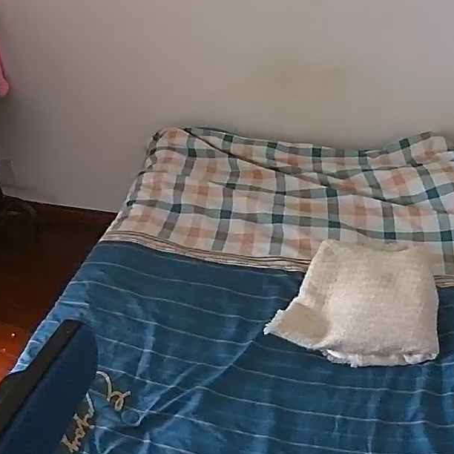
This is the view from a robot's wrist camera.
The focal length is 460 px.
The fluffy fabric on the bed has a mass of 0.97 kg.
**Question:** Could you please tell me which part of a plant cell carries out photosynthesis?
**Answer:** The chloroplast

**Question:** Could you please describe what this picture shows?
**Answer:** A bed with patterned covers stands against a pale wall, with a fluffy piece of fabric resting on top of it.

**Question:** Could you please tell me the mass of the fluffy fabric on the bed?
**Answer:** 0.97 kg

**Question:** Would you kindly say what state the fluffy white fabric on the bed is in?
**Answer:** It is folded.

**Question:** What's the camera depth reading for the folded white fluffy garment seen at (366, 313)?
**Answer:** 0.728 meters

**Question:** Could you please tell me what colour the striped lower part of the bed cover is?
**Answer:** Blue

**Question:** Find the true width of the folded white fluffy garment seen at (366, 313).
**Answer:** 0.261 meters

